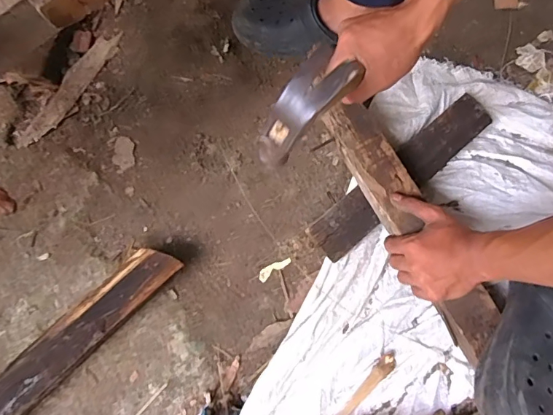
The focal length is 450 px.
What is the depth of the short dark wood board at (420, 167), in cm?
64.7
